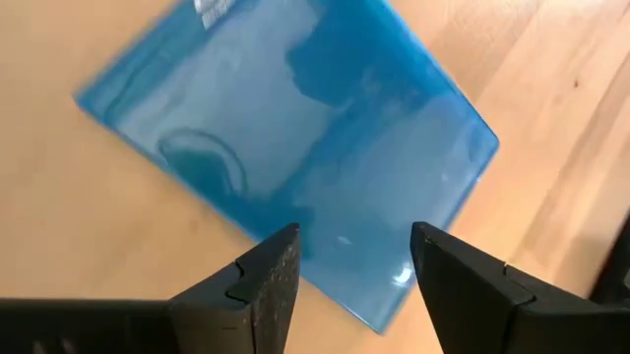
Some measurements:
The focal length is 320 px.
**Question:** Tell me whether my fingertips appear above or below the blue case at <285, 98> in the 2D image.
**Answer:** Below.

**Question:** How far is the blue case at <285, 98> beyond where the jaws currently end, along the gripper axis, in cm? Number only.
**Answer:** 6.7

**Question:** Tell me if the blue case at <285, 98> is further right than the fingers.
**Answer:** No.

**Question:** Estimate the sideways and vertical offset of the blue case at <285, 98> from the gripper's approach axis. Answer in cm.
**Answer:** left: 2.6, up: 3.9

